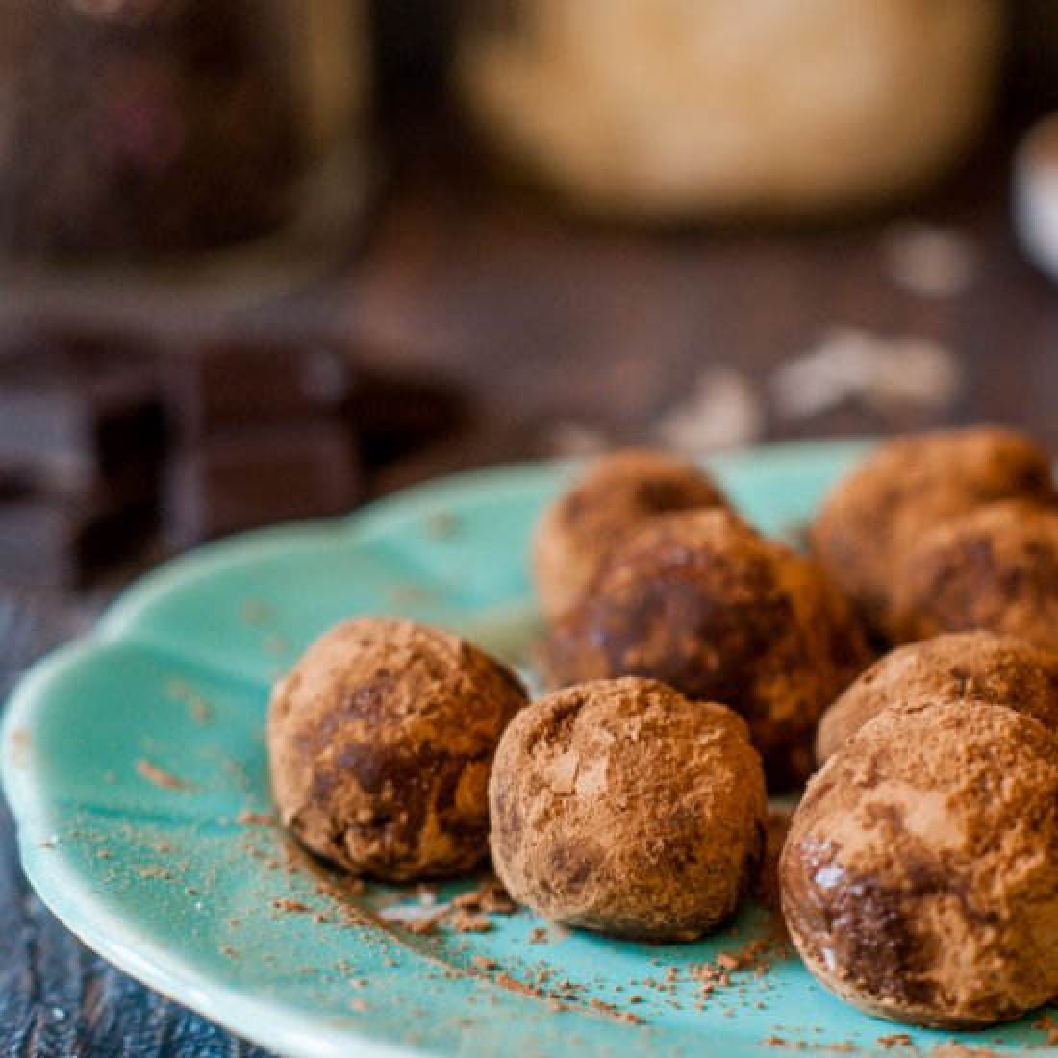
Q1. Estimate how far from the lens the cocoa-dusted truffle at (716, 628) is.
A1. 11.3 in

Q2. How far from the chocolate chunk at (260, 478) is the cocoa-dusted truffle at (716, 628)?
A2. 4.5 in

